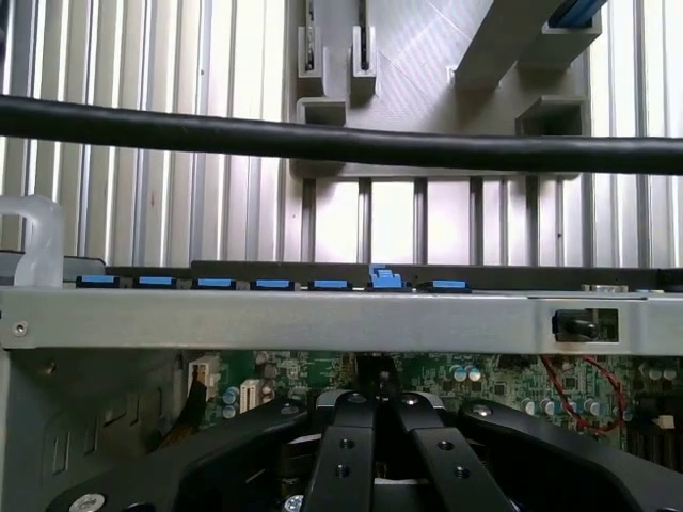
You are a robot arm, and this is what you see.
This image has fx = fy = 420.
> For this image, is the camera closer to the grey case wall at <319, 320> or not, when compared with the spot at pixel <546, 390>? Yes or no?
yes
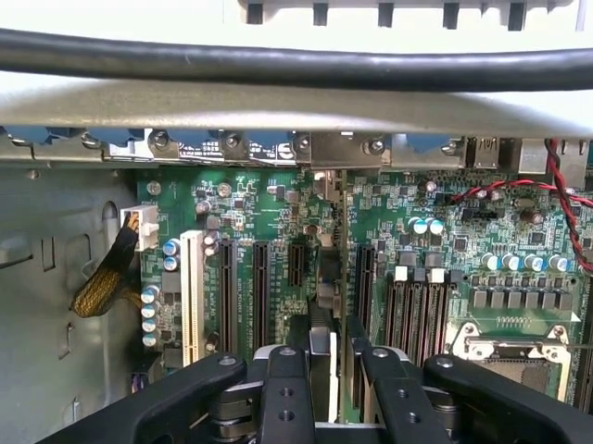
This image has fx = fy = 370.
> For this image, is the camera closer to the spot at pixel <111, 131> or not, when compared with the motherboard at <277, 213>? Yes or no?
yes
